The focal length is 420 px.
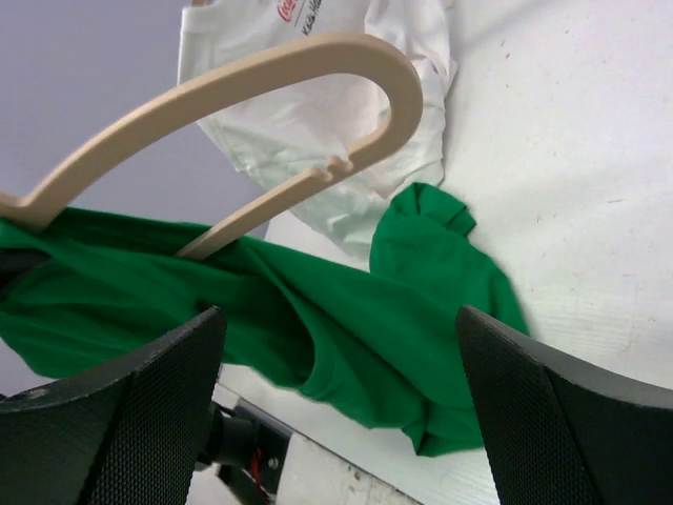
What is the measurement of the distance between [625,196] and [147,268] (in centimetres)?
35.0

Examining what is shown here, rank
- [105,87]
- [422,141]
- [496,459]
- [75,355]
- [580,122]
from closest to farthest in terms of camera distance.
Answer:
[496,459] → [75,355] → [580,122] → [422,141] → [105,87]

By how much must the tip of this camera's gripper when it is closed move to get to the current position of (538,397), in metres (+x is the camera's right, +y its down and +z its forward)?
(0.042, 0.011, -0.063)

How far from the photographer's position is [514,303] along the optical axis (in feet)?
1.149

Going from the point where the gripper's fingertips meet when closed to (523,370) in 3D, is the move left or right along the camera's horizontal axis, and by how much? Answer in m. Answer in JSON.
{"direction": "right", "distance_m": 0.043}

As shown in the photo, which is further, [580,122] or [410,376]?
[580,122]

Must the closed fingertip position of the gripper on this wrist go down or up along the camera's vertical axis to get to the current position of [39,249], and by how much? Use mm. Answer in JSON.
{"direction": "up", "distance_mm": 23}

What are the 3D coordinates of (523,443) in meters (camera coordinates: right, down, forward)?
(0.041, 0.042, 0.094)

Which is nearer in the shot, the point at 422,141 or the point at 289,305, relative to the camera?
the point at 289,305

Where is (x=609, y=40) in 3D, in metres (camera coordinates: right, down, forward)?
(0.248, -0.204, 0.382)

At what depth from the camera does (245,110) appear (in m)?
0.475

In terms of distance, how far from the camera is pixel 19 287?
24.6cm

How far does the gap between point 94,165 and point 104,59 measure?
76.9cm

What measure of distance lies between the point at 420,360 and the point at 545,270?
0.139 meters

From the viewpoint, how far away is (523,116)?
1.426ft

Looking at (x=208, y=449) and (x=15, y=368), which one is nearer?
(x=208, y=449)

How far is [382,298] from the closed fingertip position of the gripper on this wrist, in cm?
15.5

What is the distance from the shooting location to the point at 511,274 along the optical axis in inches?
14.85

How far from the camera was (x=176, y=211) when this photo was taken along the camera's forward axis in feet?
2.803

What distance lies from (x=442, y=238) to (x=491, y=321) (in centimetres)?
29.7

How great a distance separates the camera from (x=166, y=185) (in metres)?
0.846

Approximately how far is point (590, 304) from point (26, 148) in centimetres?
87.7

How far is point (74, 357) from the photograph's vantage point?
0.935 ft

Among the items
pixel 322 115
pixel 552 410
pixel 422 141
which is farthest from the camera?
pixel 322 115

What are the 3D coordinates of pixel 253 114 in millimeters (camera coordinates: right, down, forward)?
(-106, -169, 480)

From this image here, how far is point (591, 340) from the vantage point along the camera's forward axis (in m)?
0.303

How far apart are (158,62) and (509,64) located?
0.709m
